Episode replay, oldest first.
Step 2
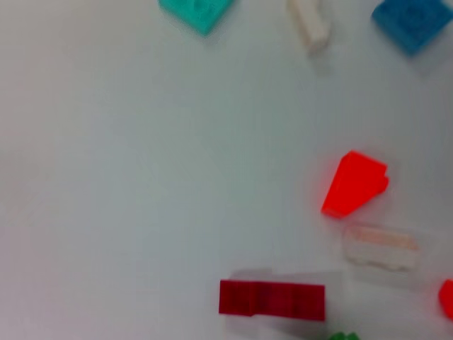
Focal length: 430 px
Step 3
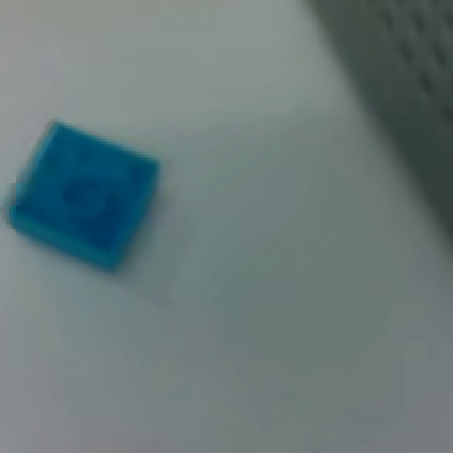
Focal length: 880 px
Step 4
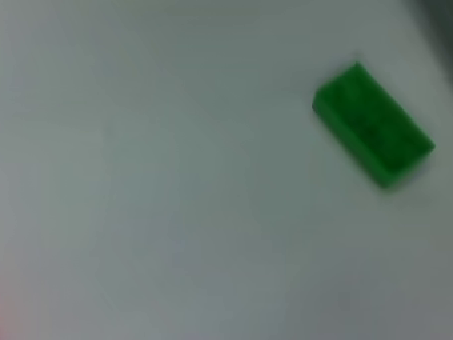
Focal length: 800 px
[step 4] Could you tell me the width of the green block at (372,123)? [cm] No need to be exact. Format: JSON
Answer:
{"value_cm": 2}
